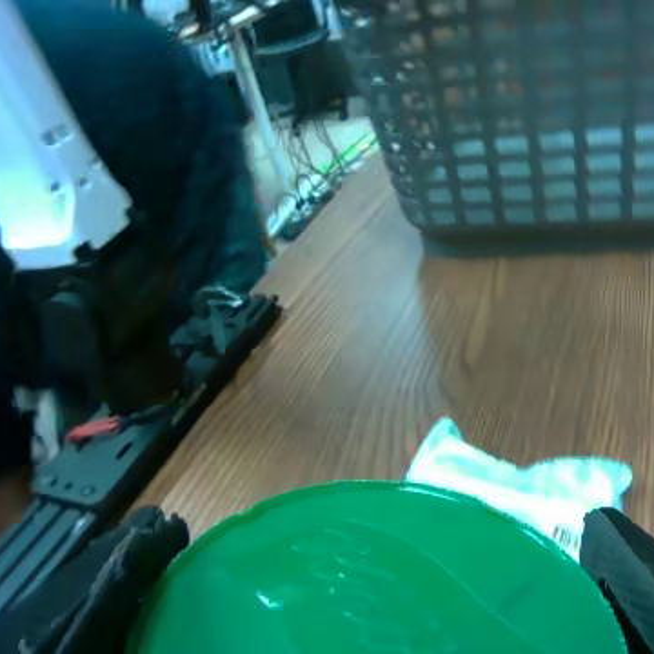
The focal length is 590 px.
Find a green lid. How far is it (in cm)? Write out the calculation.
Location: (360, 565)
Opposite edges: (169, 567), (580, 567)
Apparent size = 580 - 169 = 411 px
Real size ~ 5.9 cm
Depth = focal length * real size / apparent size = 590 * 5.9 / 411 = 8.5 cm
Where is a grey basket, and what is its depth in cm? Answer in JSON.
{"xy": [574, 111], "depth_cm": 45.0}
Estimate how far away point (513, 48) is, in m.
0.432
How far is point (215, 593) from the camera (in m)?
0.083
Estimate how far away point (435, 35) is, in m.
0.442
